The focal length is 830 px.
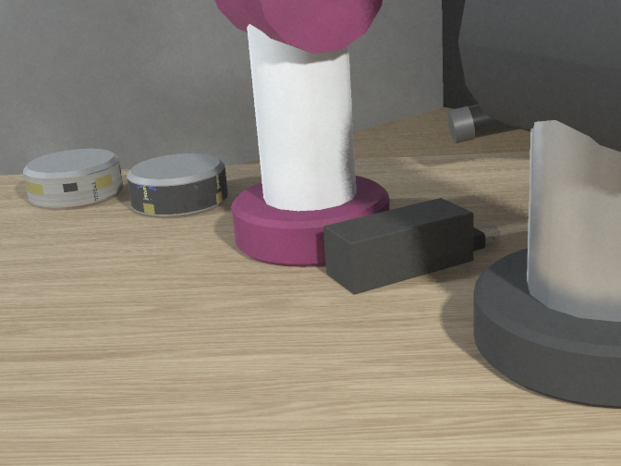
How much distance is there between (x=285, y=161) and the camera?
1.943 feet

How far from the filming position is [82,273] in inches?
24.16

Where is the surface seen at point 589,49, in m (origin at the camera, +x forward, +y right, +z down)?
(0.354, 0.120, -0.079)

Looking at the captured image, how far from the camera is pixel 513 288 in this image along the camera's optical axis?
1.502 feet

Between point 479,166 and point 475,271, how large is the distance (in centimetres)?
24.3

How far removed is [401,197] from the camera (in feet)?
2.364

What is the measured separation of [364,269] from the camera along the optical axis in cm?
54.3

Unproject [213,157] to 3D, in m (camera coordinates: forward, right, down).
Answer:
(0.750, -0.087, -0.068)

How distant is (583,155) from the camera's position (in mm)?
391

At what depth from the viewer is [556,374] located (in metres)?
0.406

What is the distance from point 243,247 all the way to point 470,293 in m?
0.175

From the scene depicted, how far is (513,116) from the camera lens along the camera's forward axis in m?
0.428

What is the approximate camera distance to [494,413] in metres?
0.408

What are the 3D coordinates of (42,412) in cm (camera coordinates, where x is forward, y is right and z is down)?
(44.2, -14.0, 9.4)

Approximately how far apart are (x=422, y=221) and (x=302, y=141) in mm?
102
